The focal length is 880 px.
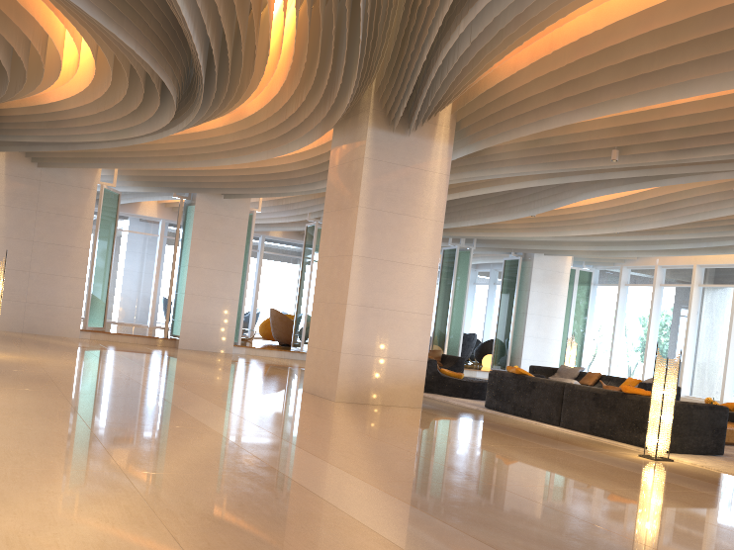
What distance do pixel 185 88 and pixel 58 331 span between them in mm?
8757

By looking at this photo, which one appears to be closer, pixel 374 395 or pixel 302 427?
pixel 302 427

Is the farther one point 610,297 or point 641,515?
point 610,297

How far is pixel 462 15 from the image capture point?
732 cm

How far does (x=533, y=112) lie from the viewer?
404 inches

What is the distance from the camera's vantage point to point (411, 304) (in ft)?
37.8

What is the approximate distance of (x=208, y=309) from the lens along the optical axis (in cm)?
2015

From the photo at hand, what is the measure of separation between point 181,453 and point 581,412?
6.13m

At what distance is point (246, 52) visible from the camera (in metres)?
12.0

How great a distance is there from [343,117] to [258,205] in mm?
9459

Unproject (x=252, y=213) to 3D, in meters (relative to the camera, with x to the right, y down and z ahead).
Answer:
(-2.68, -1.44, 20.97)

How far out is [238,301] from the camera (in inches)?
831

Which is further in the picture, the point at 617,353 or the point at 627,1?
the point at 617,353

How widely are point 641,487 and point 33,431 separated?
453cm

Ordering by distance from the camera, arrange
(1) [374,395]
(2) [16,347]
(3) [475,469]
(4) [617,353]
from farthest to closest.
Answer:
(4) [617,353], (2) [16,347], (1) [374,395], (3) [475,469]

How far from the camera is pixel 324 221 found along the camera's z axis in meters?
12.3

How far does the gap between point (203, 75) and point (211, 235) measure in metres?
10.5

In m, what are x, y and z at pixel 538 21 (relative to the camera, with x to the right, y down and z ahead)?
(1.52, -2.24, 7.87)

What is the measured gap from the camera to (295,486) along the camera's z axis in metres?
5.18

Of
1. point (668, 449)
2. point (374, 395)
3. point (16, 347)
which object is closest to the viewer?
point (668, 449)

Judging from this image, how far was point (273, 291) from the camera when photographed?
28.8m

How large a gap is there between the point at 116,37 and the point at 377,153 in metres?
3.53

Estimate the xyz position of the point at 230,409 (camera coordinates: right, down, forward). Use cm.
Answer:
(-138, 136, 891)
